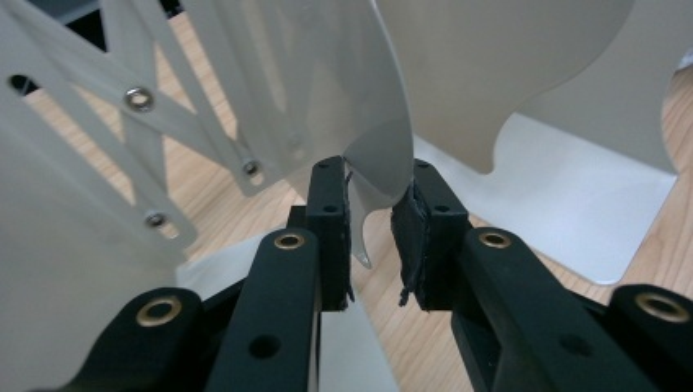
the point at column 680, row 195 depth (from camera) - 18 cm
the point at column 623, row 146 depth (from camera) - 20 cm
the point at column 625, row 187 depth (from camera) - 19 cm
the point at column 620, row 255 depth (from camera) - 17 cm
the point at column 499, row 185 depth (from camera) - 20 cm
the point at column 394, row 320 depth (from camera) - 16 cm
